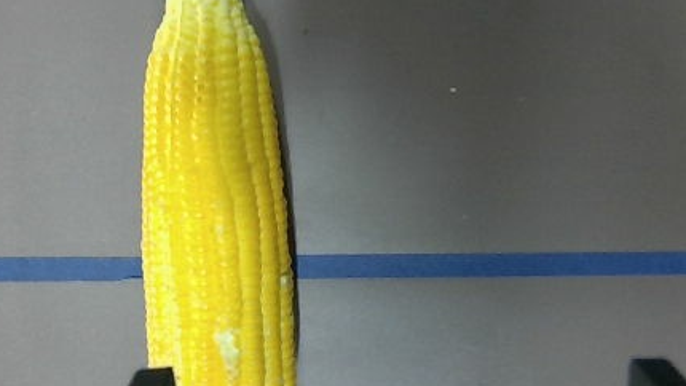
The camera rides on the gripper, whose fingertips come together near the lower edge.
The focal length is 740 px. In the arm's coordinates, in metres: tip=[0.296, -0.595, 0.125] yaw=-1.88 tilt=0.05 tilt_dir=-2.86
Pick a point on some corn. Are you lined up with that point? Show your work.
Corn: pixel (216, 224)
Where the gripper would land: (363, 211)
Offset right in the picture ≈ -0.050 m
Offset up in the picture ≈ 0.011 m
Picture right, in the arm's axes = (cos(yaw), sin(yaw)) = (cos(-1.88), sin(-1.88)) = (-0.304, -0.953)
Picture up, in the arm's axes = (-sin(yaw), cos(yaw)) = (0.953, -0.304)
Move = offset right × picture right + offset up × picture up = -0.050 × (-0.304, -0.953) + 0.011 × (0.953, -0.304) = (0.026, 0.044) m
New position = tip + move = (0.296, -0.595) + (0.026, 0.044) = (0.322, -0.551) m
Distance to move = √(0.026² + 0.044²) = 0.051 m
Lined up (within 0.02 m)? 0.051 ≥ 0.02, so no
